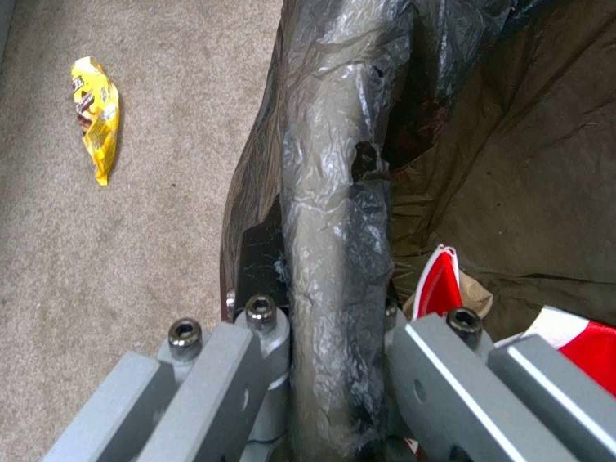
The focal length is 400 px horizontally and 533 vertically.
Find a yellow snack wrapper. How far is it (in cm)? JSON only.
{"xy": [95, 116], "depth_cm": 63.7}
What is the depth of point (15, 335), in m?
0.514
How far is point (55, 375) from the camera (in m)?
0.487
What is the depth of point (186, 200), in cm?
58.0
